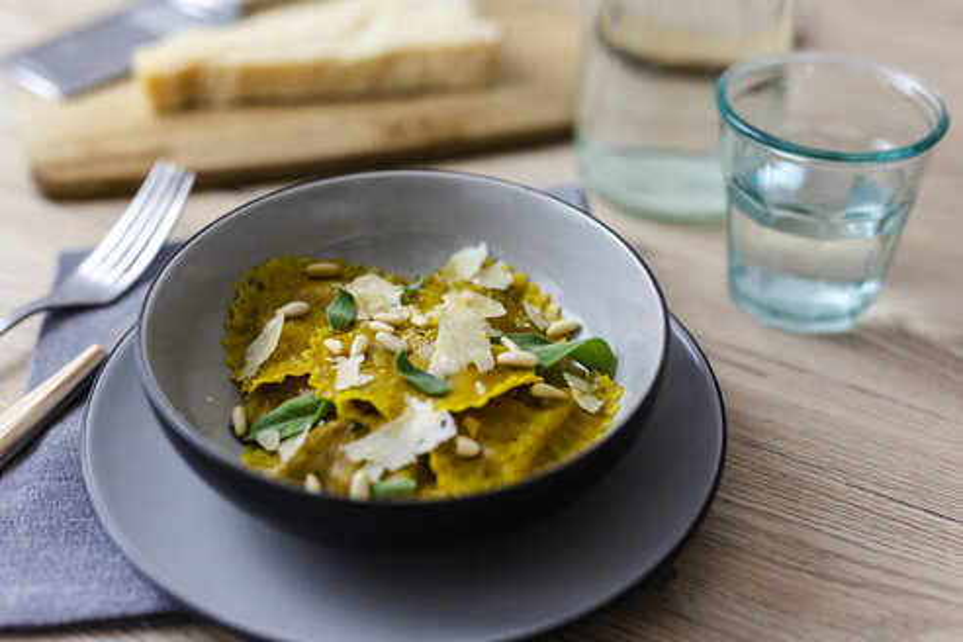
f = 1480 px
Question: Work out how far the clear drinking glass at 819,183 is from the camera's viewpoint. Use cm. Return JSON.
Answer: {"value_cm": 56.4}

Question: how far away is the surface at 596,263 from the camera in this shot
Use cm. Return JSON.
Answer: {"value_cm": 52.1}

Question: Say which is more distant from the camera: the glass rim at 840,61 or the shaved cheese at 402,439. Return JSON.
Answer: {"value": "glass rim"}

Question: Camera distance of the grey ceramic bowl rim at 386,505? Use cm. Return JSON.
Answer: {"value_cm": 40.8}

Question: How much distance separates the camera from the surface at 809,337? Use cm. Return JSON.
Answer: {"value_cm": 57.8}

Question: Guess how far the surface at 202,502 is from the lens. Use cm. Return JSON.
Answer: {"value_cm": 45.5}

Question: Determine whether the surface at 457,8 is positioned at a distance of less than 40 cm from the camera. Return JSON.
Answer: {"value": false}

